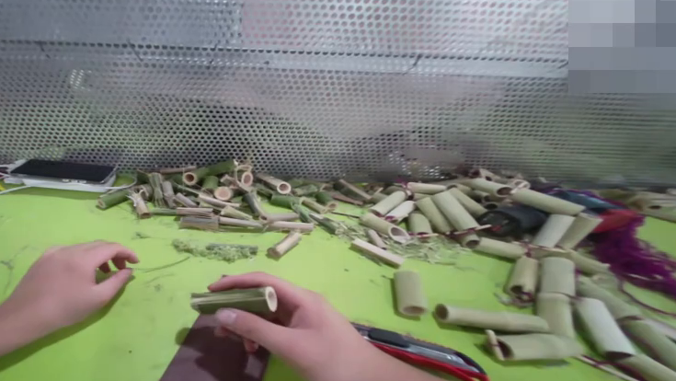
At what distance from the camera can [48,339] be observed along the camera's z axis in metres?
0.150

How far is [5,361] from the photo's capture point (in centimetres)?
12.3

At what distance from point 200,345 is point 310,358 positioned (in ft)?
0.372

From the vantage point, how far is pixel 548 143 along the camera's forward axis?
95.6 centimetres

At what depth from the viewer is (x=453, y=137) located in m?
0.893

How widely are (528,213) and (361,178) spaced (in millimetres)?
274

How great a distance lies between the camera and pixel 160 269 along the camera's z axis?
11.53 inches

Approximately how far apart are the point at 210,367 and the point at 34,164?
53.7 cm

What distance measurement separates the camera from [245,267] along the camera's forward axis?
348 mm

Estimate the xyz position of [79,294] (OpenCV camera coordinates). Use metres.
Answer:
(-0.206, 0.115, 0.176)

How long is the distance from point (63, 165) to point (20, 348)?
0.431 meters

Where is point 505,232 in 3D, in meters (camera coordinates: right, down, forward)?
(0.205, 0.081, 0.533)

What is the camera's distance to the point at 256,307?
204 millimetres

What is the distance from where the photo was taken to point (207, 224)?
1.301 ft

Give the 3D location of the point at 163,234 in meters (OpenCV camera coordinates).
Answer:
(-0.229, 0.076, 0.358)

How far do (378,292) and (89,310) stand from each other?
0.318 meters

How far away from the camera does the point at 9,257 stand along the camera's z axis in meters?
0.219

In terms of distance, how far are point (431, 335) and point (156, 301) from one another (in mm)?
281
